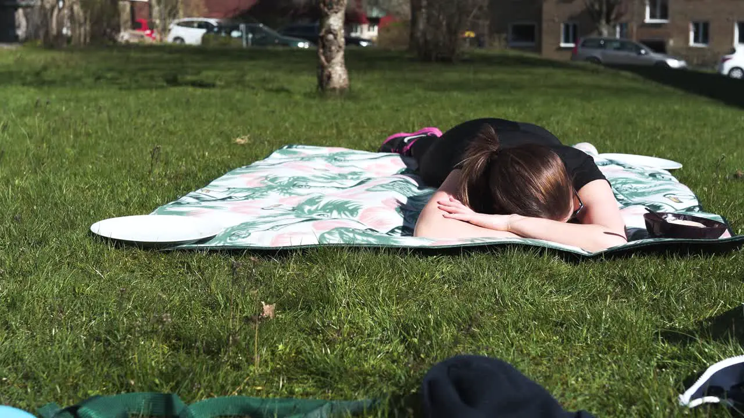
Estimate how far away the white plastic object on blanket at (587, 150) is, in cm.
635.9
